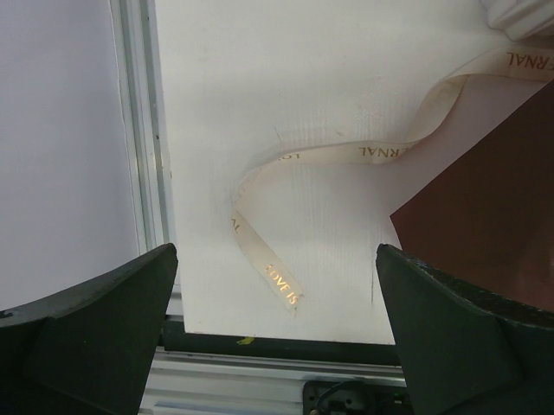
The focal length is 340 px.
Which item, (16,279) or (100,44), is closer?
(100,44)

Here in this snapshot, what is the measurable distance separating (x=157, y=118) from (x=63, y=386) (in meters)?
0.33

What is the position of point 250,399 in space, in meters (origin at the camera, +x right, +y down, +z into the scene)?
(-0.033, 0.218, 0.395)

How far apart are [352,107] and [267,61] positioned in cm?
8.9

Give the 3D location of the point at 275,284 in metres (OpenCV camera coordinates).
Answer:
(-0.003, 0.075, 0.355)

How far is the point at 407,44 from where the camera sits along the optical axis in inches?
11.46

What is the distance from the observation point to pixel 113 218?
1.339ft

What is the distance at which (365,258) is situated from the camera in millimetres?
336

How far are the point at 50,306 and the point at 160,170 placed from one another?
307 millimetres

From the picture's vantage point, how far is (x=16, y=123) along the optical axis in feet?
1.25

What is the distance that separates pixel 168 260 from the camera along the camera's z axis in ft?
0.45

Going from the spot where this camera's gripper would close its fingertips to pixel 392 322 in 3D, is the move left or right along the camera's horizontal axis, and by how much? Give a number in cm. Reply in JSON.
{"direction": "right", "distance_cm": 4.5}

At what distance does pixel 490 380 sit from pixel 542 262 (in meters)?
0.29

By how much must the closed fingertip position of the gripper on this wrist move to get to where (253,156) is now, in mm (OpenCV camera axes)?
(-23, -73, 184)

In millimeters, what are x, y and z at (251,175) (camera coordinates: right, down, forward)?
(-27, -37, 336)

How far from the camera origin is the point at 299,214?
13.27 inches

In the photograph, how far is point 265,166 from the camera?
33.0 centimetres

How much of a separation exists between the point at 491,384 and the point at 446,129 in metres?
0.28

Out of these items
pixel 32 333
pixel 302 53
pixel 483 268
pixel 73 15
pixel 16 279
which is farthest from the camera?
pixel 16 279

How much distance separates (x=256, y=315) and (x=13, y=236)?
0.32 metres

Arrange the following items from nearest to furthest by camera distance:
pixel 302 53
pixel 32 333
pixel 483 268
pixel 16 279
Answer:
pixel 32 333, pixel 483 268, pixel 302 53, pixel 16 279

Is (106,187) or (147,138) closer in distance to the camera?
(147,138)

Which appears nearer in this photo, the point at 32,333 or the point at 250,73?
the point at 32,333

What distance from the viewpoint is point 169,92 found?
335 millimetres

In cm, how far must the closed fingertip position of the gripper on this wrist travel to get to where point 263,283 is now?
21.8

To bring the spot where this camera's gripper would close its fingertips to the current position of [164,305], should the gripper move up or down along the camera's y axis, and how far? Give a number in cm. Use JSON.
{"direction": "down", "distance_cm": 2.0}

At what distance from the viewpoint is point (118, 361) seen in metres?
0.10
